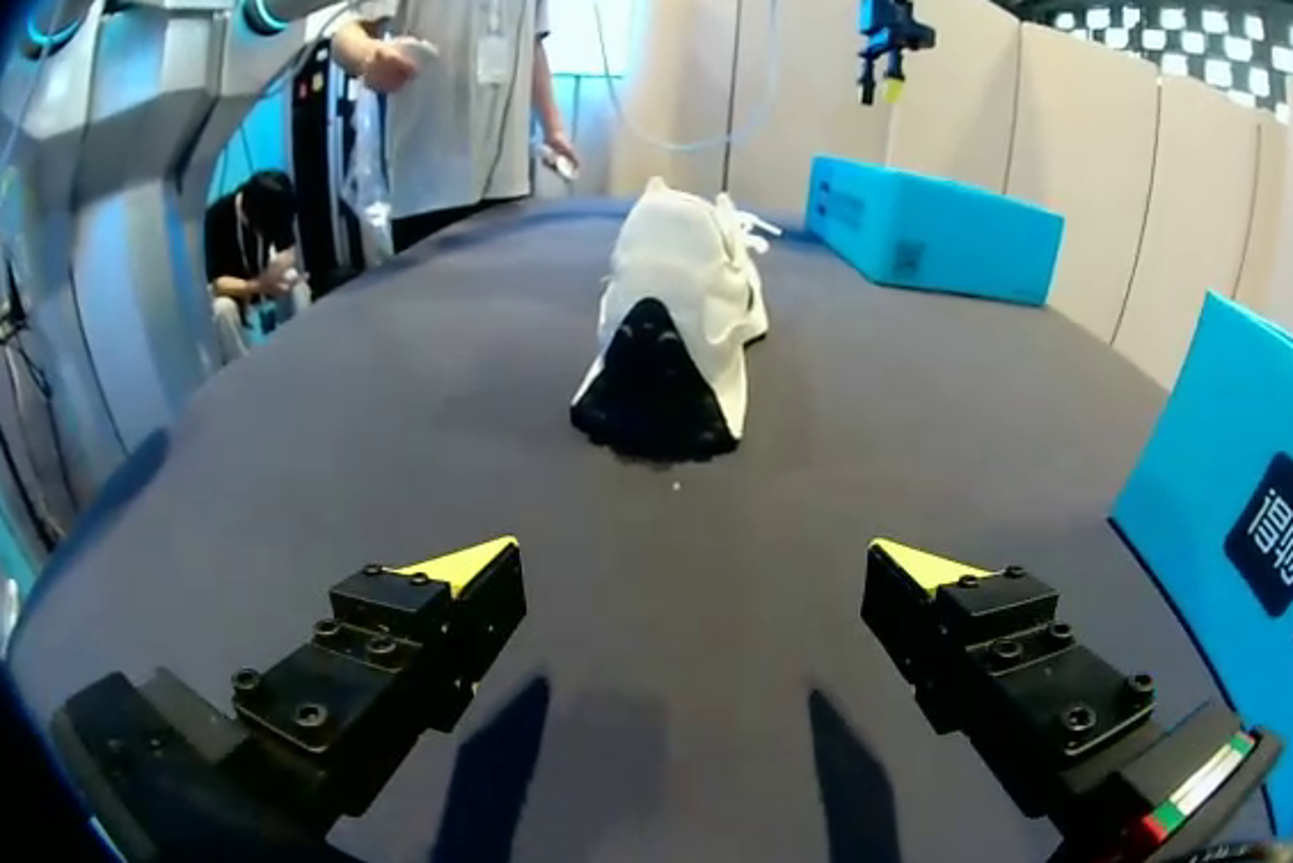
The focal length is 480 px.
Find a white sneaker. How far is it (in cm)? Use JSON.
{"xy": [676, 333], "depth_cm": 20.9}
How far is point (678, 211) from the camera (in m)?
0.202
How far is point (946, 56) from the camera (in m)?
1.558
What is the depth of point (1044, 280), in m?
0.555
